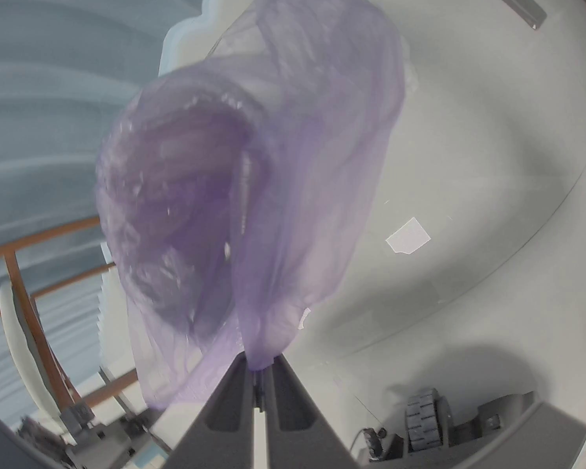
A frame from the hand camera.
Estimate how far from the lens the spot at 394,403 is.
A. 360 mm
B. 188 mm
C. 98 mm
D. 51 mm
Answer:
A. 360 mm
Tell me the distance from the viewpoint to the spot at 394,183.
A. 291 mm
B. 633 mm
C. 934 mm
D. 429 mm
Answer:
A. 291 mm
Which of the spot at 412,92 and the spot at 104,96 is at the greater distance from the camera?
A. the spot at 412,92
B. the spot at 104,96
Answer:
B. the spot at 104,96
Estimate the distance between the camera and the spot at 394,383.
A. 187 mm
B. 351 mm
C. 660 mm
D. 99 mm
Answer:
B. 351 mm
